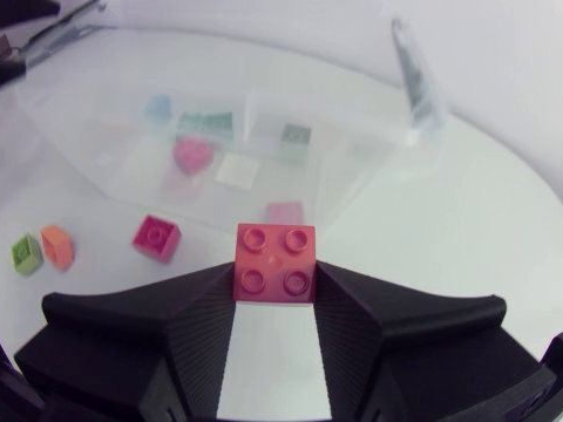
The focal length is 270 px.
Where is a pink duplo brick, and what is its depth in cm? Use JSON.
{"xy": [276, 263], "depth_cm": 9.6}
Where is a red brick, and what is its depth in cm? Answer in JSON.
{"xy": [157, 238], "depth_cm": 21.3}
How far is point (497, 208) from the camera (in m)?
0.288
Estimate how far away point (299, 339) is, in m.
0.191
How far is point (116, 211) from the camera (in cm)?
24.1
